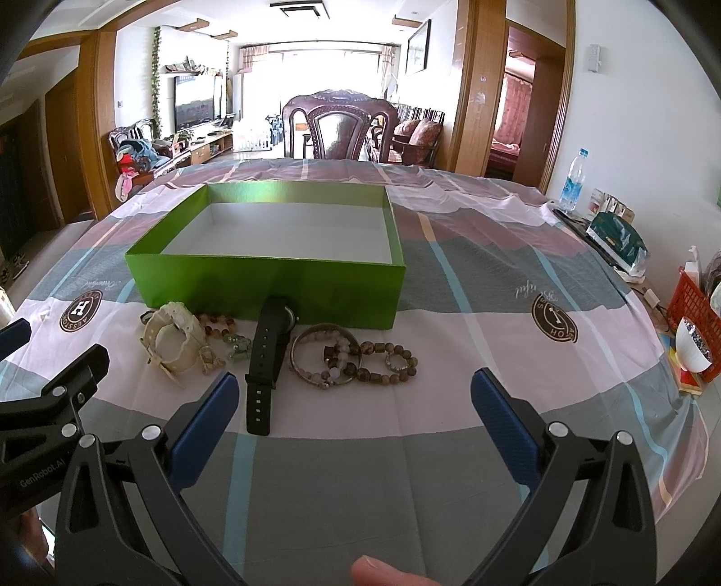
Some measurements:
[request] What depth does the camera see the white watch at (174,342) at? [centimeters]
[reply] ~22.4 centimeters
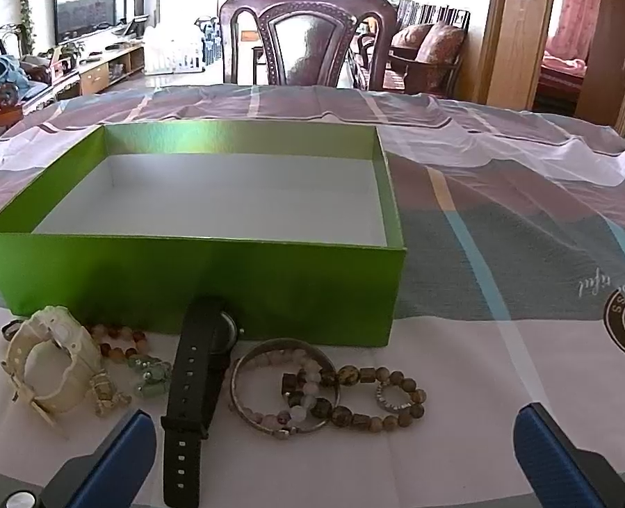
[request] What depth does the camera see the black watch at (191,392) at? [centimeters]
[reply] ~19.0 centimeters
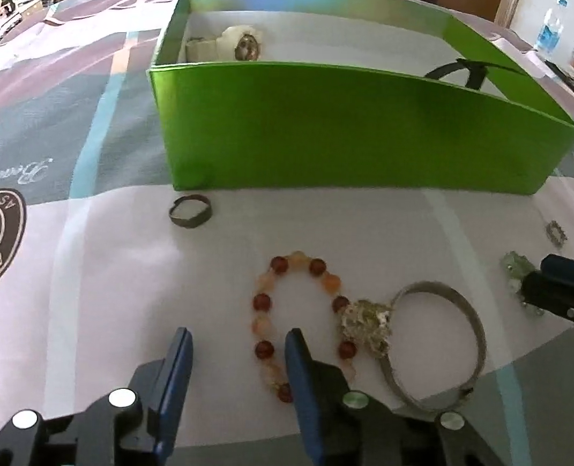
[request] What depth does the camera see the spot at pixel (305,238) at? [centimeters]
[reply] ~16.1 centimeters
